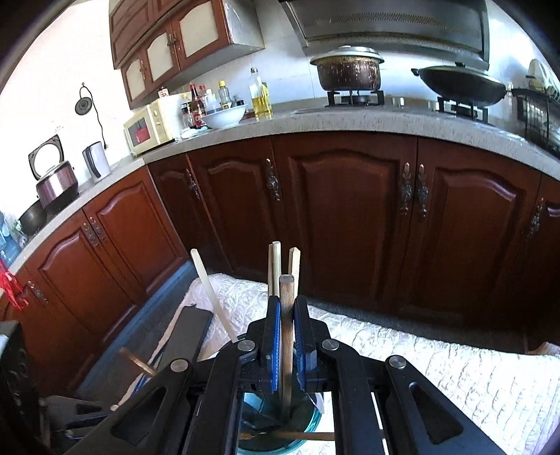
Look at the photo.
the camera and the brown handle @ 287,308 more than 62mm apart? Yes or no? Yes.
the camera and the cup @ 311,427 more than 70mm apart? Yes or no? Yes.
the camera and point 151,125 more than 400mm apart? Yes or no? Yes.
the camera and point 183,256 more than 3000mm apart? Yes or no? No.
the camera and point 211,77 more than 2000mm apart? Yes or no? No.
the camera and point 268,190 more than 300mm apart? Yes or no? Yes.
